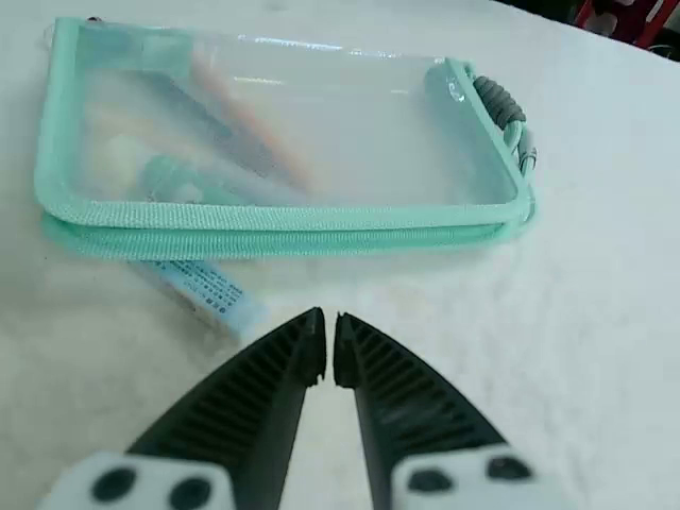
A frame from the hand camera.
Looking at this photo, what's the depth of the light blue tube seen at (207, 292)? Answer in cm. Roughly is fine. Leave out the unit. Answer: 20
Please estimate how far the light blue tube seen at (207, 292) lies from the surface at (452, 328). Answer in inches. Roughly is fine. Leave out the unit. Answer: 4
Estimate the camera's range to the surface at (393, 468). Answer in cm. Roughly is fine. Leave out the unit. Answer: 8
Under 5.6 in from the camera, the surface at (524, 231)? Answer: no
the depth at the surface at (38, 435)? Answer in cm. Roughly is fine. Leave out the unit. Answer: 16
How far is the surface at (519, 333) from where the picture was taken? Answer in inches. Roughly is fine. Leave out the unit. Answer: 9
